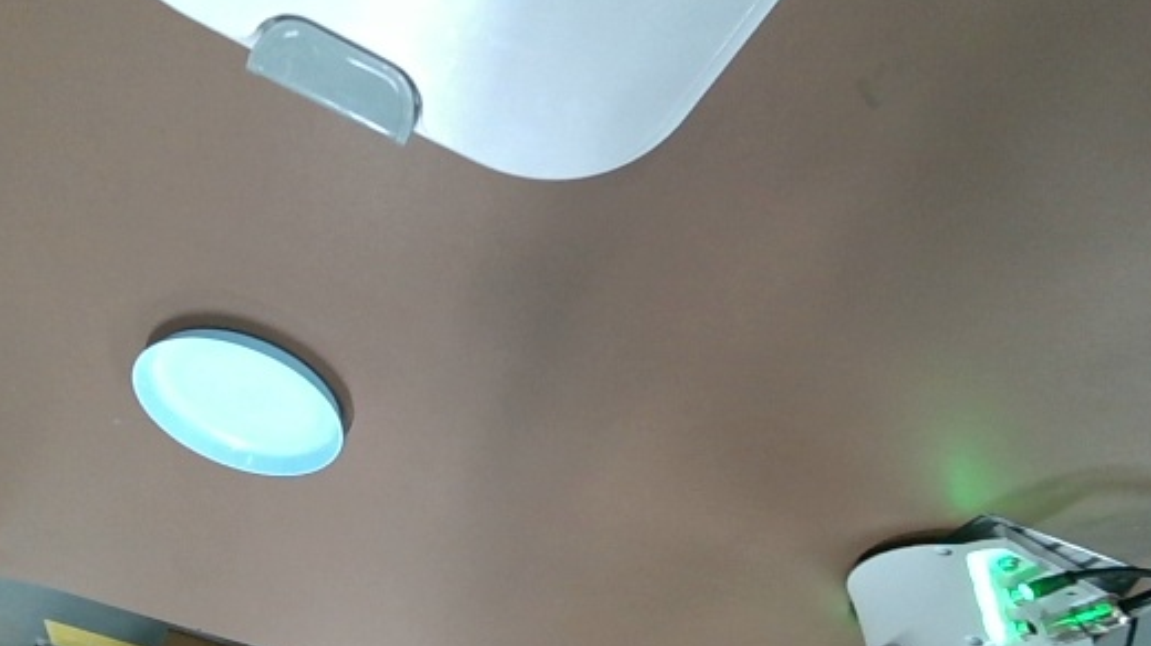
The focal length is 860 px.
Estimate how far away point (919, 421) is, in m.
0.642
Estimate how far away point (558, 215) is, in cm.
55.1
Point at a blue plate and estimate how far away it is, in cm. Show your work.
Pixel: (240, 403)
Edges: (143, 352), (339, 450)
Size in pixels = sqrt((339 - 143)^2 + (450 - 352)^2) = 219 px
Real size ≈ 18.7 cm
Distance = focal length * real size / size in pixels = 860 * 18.7 / 219 = 73.4 cm
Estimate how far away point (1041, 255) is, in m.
0.513
